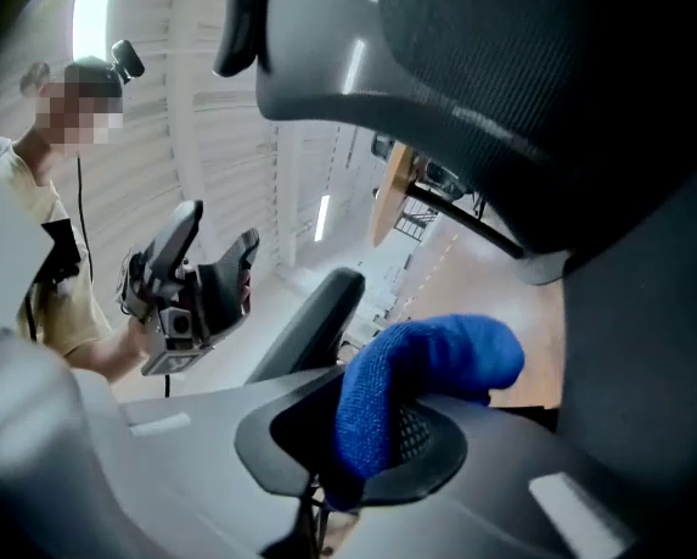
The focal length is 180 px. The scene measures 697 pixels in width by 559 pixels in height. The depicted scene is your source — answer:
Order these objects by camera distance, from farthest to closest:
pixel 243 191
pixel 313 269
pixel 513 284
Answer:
pixel 313 269
pixel 243 191
pixel 513 284

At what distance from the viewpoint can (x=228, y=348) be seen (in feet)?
10.169

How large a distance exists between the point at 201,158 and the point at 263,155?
98.2 centimetres

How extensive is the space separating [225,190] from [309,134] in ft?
6.144

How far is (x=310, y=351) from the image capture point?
0.325ft

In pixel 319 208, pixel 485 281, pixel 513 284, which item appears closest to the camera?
pixel 513 284

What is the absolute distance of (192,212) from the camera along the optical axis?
0.123 metres

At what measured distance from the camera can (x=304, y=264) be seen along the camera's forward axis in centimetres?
470.7

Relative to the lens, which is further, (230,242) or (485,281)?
(230,242)

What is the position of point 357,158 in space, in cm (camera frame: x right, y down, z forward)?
(19.8, -304.5, 413.1)

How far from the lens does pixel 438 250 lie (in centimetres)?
272.3

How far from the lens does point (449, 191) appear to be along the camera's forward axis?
129.2cm

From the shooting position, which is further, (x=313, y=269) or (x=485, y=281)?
(x=313, y=269)

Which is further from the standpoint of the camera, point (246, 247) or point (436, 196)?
point (436, 196)

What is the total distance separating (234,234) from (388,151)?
258.6 cm

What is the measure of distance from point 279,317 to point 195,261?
2060mm

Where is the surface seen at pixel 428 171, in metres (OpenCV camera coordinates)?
(0.647, -0.881, 1.282)

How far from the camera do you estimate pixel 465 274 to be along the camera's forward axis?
4.517 feet

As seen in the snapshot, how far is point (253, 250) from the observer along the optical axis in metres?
0.203

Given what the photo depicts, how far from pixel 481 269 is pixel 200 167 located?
8.685ft

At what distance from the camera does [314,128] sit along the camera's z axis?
2801 millimetres

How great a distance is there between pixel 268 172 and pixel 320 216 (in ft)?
4.721

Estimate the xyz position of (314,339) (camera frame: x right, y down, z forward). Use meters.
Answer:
(-0.020, 0.034, 0.102)
